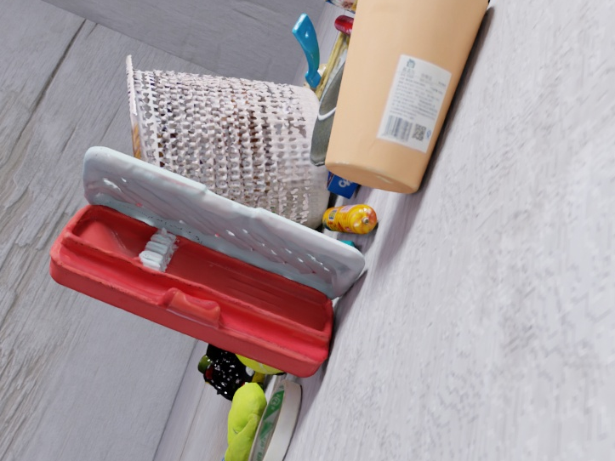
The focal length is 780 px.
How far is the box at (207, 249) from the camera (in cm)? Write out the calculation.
Endpoints: (63, 227), (332, 335)
Physical size ≈ 19.8 cm
Apparent size = sqrt((332 - 63)^2 + (335 - 227)^2) = 290 px
Distance = focal length * physical size / apparent size = 780 * 19.8 / 290 = 53.3 cm
